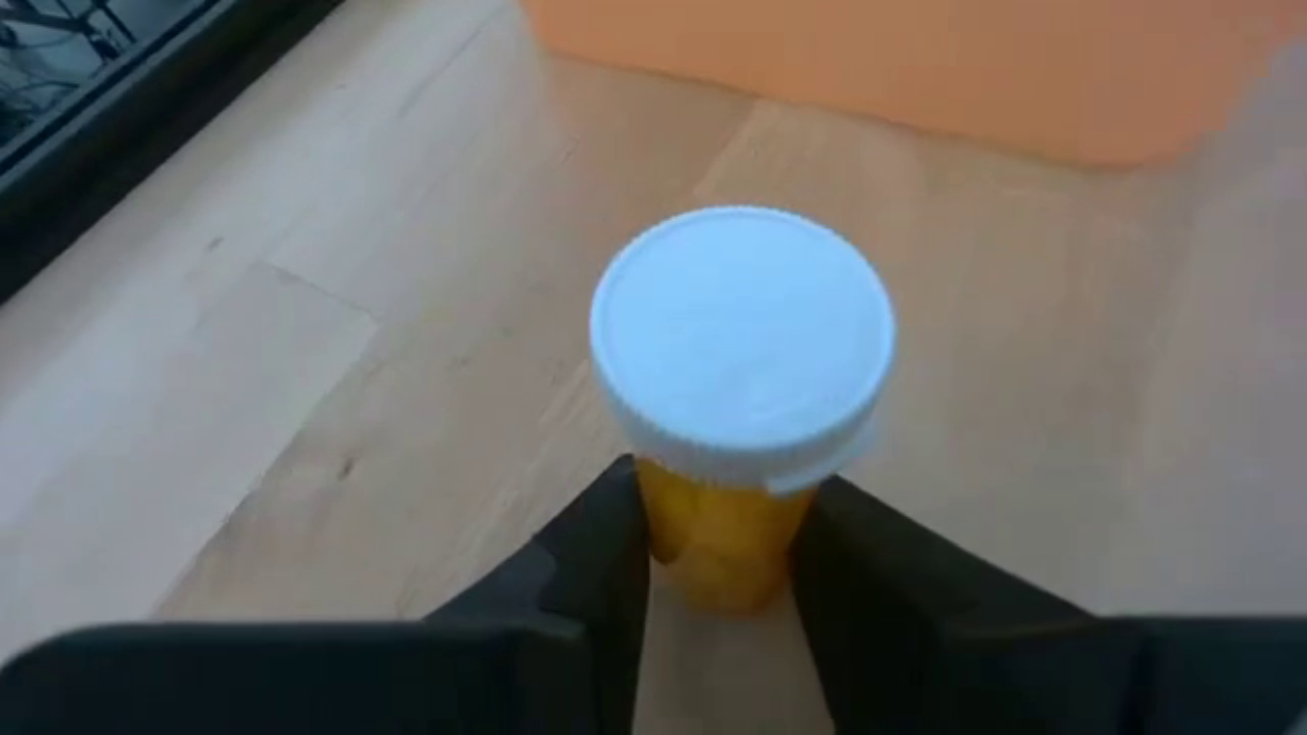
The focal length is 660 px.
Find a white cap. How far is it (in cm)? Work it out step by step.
Pixel: (742, 313)
Edges: (591, 313), (884, 376)
Size in pixels = sqrt((884 - 591)^2 + (376 - 313)^2) = 300 px
Physical size: about 2.5 cm
Depth = focal length * physical size / size in pixels = 660 * 2.5 / 300 = 5.5 cm
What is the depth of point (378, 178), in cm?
17.3
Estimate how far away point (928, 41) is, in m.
0.125
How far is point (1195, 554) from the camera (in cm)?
9.6
